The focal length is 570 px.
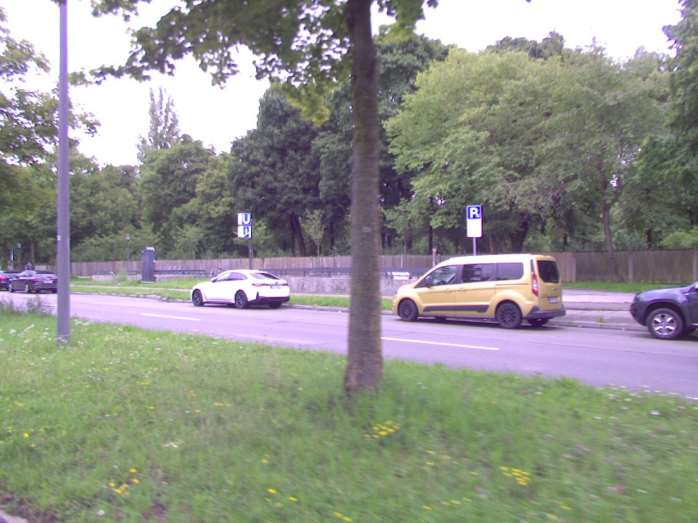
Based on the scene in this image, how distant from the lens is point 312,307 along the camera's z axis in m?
21.5

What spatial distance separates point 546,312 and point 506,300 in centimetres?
102

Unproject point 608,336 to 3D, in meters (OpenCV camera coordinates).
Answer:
(5.62, 1.58, 12.29)

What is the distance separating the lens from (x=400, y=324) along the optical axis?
1572cm

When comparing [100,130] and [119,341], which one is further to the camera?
[100,130]

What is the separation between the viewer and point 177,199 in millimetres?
67228

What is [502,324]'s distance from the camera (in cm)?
1389

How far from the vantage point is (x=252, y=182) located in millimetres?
52295

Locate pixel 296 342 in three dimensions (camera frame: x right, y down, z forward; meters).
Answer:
(-1.01, 1.52, 11.05)

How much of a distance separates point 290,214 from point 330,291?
27.9 metres

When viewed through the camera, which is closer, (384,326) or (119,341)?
(119,341)

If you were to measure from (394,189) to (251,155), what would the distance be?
13549 mm

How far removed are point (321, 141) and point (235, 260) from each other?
13.8 metres

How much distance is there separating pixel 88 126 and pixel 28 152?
1551mm

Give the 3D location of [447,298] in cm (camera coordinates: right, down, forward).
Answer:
(260, 94, 1502)

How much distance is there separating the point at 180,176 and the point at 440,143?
133 feet

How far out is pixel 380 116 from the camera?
4611mm

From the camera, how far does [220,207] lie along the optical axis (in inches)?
2284

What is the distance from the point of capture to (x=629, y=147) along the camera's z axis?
23.5m

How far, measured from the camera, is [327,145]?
4905 centimetres

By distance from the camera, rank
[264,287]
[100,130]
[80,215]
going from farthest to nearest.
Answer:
1. [80,215]
2. [264,287]
3. [100,130]

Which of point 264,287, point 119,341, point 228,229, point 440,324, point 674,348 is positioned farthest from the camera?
point 228,229

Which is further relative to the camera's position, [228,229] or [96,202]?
[228,229]
